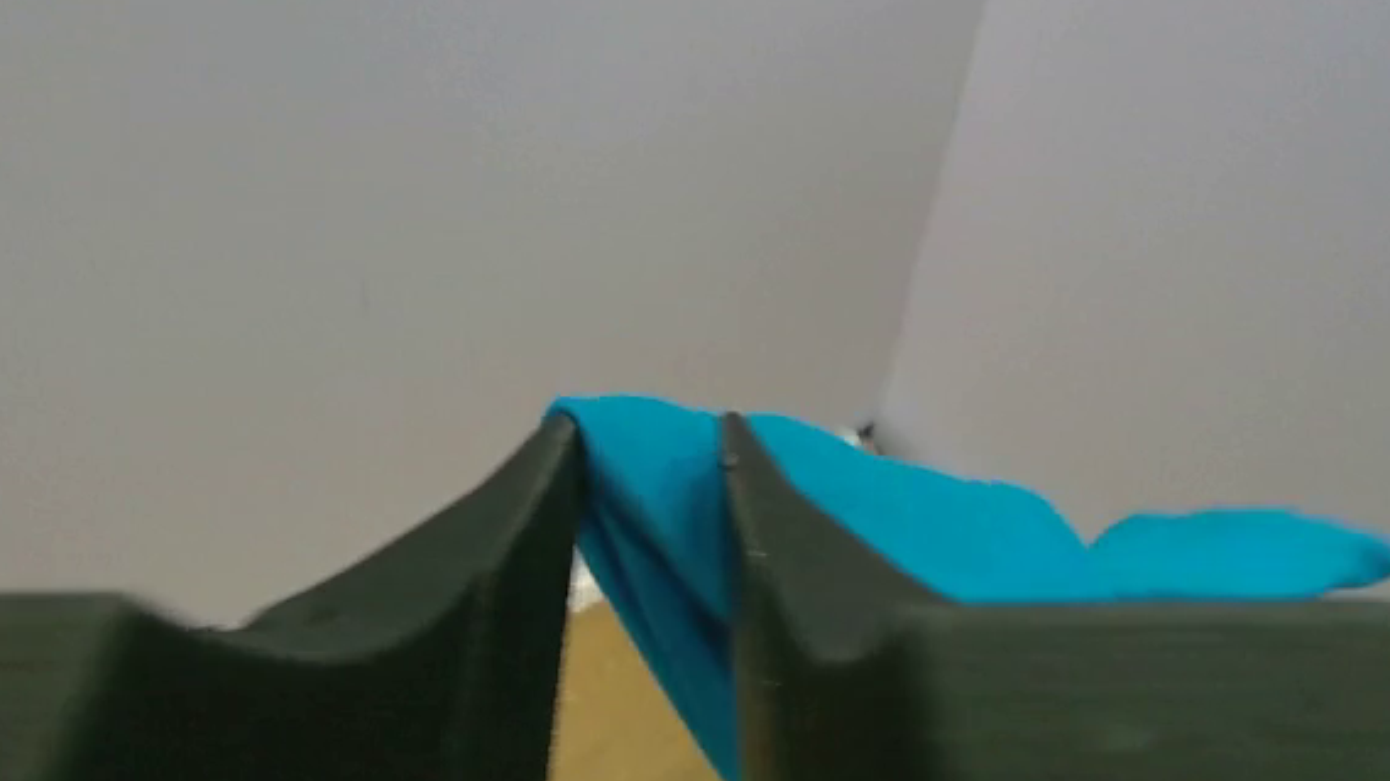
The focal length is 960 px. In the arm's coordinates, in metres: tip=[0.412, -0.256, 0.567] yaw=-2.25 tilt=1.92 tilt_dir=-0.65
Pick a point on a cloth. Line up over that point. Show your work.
Cloth: at (664, 468)
Spot straight below the gripper: (643, 431)
Gap right in the picture ≈ 0.003 m
Gap up in the picture ≈ -0.013 m
Picture right, in the arm's axes = (cos(yaw), sin(yaw)) = (cos(-2.25), sin(-2.25)) = (-0.628, -0.778)
Picture up, in the arm's axes = (-sin(yaw), cos(yaw)) = (0.778, -0.628)
Move = gap right * picture right + gap up * picture up = 0.003 * (-0.628, -0.778) + (-0.013) * (0.778, -0.628) = (-0.012, 0.006) m
Target = tip + move = (0.412, -0.256) + (-0.012, 0.006) = (0.400, -0.250) m
Length of the move = sqrt((-0.012)^2 + 0.006^2) = 0.013 m
Lined up to begin with (within 0.02 m)? 0.013 < 0.02, so yes
